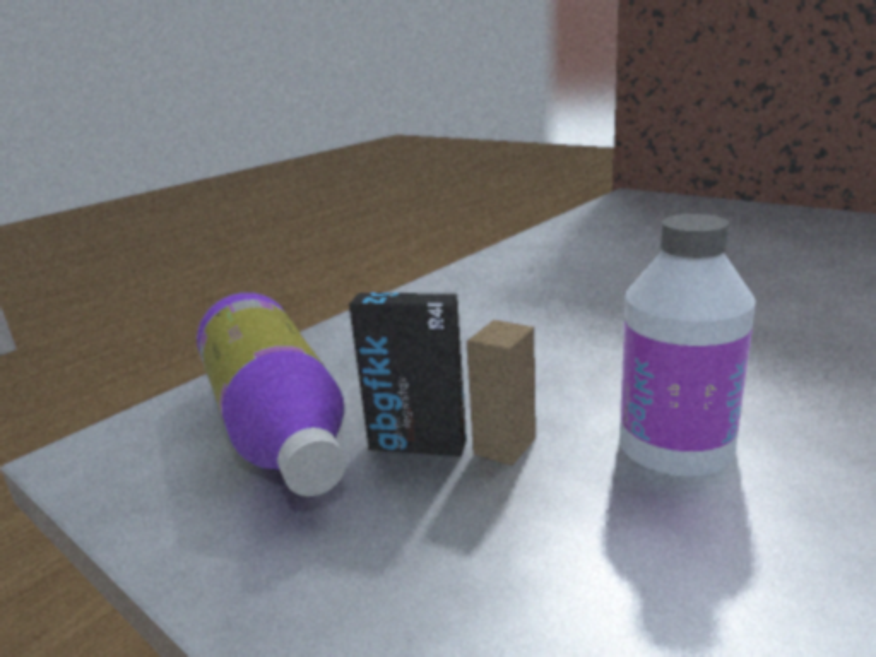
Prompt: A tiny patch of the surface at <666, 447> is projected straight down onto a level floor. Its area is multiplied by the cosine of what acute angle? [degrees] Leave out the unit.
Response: 89

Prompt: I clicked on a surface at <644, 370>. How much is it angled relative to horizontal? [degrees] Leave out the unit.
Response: 90

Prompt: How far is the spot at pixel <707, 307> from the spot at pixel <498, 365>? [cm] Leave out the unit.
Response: 10.3

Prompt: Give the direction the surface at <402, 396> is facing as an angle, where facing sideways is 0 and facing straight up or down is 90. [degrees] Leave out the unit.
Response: 0

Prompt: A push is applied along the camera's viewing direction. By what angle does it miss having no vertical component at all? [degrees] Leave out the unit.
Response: 24

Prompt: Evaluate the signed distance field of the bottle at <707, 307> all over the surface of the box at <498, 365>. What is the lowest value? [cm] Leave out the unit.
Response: 4.6

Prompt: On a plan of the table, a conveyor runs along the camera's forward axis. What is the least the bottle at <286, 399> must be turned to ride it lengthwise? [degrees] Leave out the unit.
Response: 23

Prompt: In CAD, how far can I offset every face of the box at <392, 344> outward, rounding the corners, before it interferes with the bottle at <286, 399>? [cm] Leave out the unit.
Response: 1.0

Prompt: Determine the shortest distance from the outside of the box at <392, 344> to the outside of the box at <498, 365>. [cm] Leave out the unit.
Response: 0.6

